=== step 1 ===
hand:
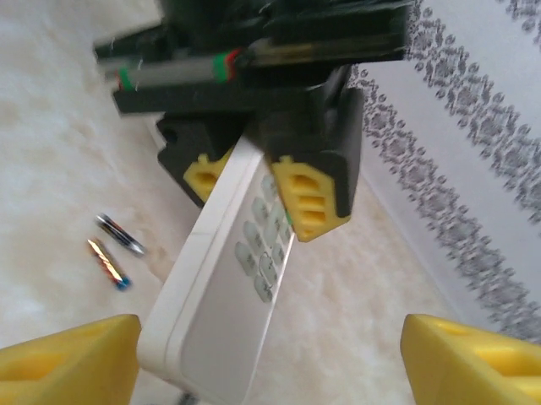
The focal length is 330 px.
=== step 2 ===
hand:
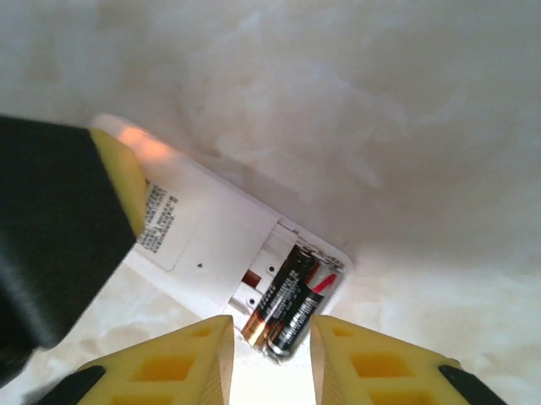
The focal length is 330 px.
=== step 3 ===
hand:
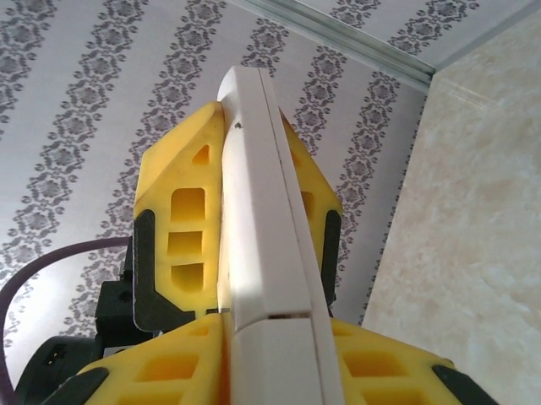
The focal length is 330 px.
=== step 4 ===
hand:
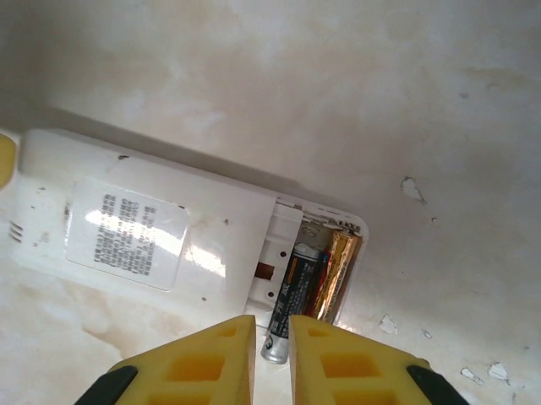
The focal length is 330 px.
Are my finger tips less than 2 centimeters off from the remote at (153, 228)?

No.

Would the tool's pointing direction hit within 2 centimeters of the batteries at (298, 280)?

Yes.

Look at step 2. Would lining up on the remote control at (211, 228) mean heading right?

No.

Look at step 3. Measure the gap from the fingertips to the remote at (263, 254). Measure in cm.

3.7 centimeters away.

